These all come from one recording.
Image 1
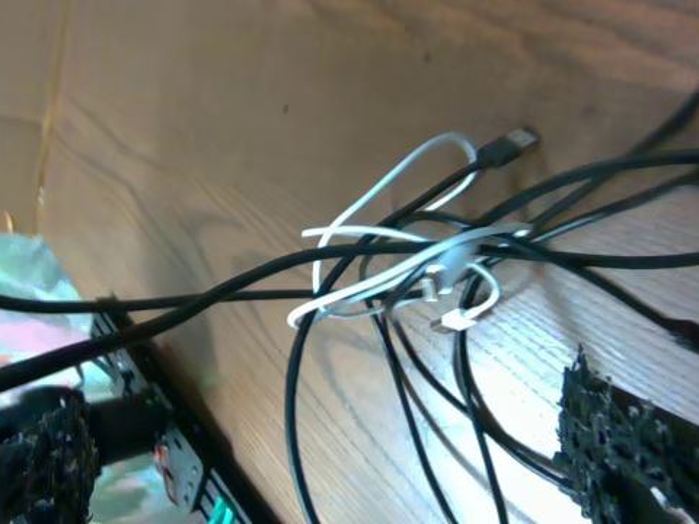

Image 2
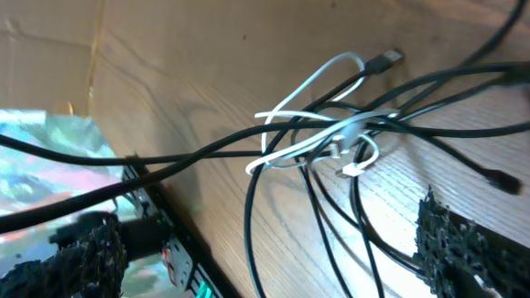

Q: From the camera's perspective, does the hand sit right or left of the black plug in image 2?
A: left
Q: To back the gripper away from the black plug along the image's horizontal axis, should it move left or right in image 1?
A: left
